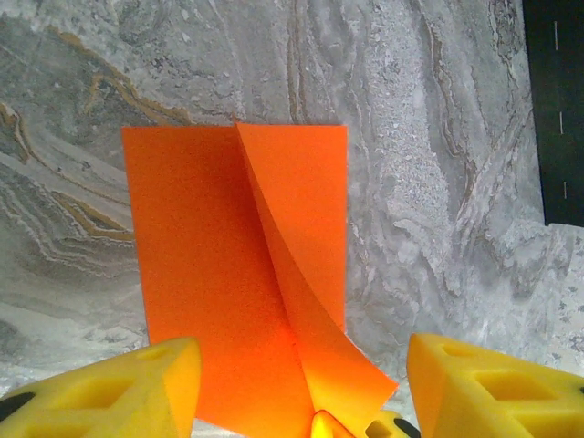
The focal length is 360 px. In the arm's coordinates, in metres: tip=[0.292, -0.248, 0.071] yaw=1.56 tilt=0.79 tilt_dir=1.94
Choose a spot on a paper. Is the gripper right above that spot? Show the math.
Paper: pixel (219, 275)
Spot straight below the gripper: (202, 296)
Gap right in the picture ≈ 0.007 m
Gap up in the picture ≈ 0.006 m
Picture right, in the arm's axes = (cos(yaw), sin(yaw)) = (cos(1.56), sin(1.56)) = (0.011, 1.000)
Picture up, in the arm's axes = (-sin(yaw), cos(yaw)) = (-1.000, 0.011)
Move = gap right · picture right + gap up · picture up = 0.007 · (0.011, 1.000) + 0.006 · (-1.000, 0.011) = (-0.006, 0.007) m
Goal = tip + move = (0.292, -0.248) + (-0.006, 0.007) = (0.286, -0.241) m
Length of the move = √((-0.006)² + 0.007²) = 0.009 m
Lined up (within 0.02 m)? 0.009 < 0.02, so yes
